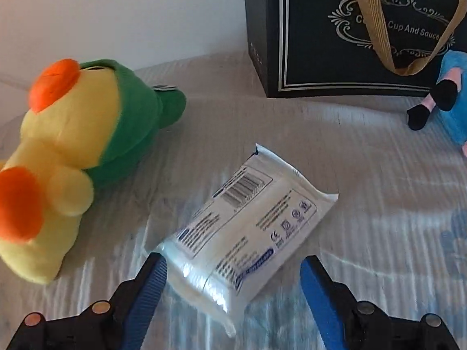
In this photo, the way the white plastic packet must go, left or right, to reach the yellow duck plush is left.
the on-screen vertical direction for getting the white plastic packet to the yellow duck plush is up
